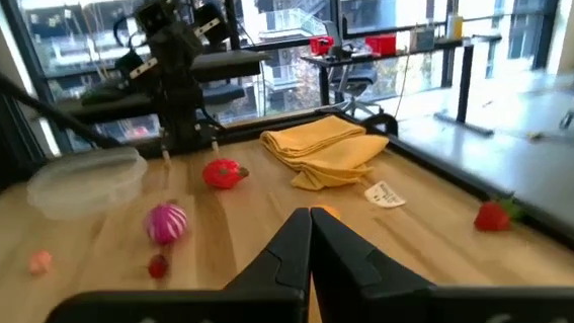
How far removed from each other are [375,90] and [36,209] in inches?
137.70

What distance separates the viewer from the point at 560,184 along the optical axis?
216.5cm

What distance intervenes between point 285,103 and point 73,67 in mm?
2076

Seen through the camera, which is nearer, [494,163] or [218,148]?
[218,148]

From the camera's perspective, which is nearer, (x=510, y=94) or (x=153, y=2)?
(x=153, y=2)

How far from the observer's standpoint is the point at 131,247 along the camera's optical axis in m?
0.41

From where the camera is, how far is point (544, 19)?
3960 mm

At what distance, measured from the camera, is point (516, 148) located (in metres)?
2.74

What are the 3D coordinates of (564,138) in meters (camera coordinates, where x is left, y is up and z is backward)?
(-2.355, 0.198, -2.820)

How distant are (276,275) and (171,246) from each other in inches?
15.10

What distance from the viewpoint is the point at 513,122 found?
3.28 metres

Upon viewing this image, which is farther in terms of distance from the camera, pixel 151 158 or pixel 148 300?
pixel 151 158

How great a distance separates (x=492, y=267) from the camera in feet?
1.07

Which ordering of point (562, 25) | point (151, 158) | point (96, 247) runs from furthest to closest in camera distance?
point (562, 25)
point (151, 158)
point (96, 247)

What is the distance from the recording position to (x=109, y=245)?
16.65 inches

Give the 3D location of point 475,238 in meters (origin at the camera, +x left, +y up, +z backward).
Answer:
(-0.211, -0.086, -0.371)

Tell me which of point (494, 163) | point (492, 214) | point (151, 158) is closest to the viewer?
point (492, 214)

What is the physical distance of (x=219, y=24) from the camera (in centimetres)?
55.9

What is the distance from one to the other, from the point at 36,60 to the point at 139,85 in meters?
3.39

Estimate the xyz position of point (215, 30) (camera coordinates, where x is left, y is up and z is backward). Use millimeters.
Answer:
(122, 222, -559)

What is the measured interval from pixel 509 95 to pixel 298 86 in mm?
2643

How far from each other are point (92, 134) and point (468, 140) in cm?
309.6

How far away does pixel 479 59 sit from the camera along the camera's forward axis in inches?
156.49
